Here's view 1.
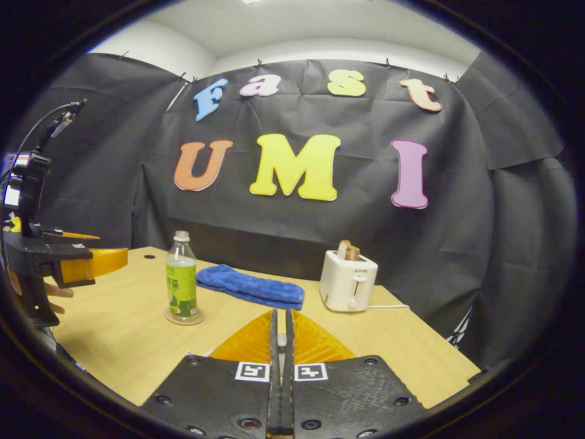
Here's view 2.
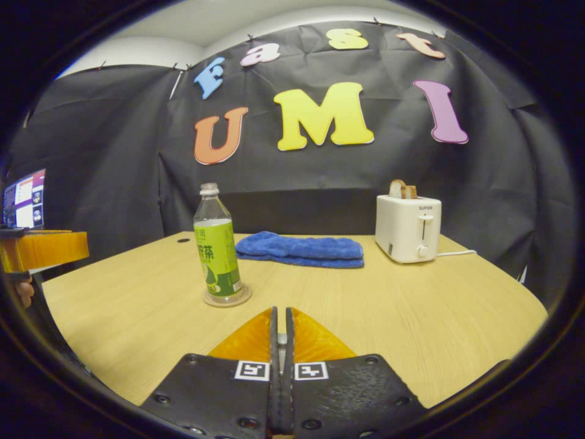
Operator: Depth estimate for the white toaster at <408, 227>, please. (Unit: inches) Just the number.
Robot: 15.1
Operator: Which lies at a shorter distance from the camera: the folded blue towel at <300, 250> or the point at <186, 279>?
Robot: point at <186, 279>
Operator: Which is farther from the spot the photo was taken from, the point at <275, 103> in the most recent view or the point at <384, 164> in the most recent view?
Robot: point at <275, 103> in the most recent view
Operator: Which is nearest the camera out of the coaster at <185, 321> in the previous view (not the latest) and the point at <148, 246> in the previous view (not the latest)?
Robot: coaster at <185, 321> in the previous view (not the latest)
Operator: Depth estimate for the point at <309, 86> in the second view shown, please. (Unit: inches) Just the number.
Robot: 25.3
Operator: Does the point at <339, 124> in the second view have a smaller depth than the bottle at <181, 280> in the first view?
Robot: no
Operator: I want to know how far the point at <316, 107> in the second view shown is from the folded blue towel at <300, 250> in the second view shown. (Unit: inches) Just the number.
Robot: 24.2
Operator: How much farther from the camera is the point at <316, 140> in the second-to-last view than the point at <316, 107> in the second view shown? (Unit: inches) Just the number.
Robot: 5.3
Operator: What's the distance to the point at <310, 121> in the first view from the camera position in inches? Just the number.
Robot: 31.8
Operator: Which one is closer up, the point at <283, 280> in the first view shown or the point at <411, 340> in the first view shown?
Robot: point at <411, 340> in the first view shown
